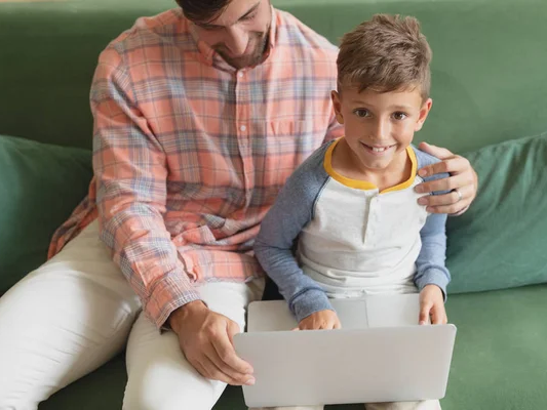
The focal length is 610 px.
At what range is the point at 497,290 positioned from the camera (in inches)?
55.0

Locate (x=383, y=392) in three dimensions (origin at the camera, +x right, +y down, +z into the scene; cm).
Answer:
(19, 33, 106)

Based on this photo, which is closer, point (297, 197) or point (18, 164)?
point (297, 197)

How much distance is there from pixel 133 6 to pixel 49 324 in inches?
32.0

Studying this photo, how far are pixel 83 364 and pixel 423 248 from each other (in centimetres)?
72

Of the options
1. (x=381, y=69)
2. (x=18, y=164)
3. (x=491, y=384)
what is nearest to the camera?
(x=381, y=69)

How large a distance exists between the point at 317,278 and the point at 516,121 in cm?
64

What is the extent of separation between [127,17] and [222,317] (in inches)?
31.7

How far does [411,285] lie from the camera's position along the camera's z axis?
124 centimetres

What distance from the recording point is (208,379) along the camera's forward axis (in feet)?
3.56

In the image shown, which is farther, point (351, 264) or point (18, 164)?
point (18, 164)

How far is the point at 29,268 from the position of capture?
4.71 feet

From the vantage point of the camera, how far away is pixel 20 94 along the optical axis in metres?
1.52

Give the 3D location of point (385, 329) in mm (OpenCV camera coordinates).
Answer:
(171, 190, 928)

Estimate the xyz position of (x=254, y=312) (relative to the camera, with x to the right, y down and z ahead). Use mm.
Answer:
(-39, 214, 1211)

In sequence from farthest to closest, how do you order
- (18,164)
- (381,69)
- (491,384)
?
(18,164) > (491,384) > (381,69)

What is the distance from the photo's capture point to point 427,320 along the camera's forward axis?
1.12m

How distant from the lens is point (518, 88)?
1.43 metres

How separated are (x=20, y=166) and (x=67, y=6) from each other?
0.42 m

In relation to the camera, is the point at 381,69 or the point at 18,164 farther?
the point at 18,164

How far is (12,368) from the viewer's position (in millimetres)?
1068

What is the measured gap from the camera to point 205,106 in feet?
4.13

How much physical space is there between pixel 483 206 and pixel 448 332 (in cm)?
48
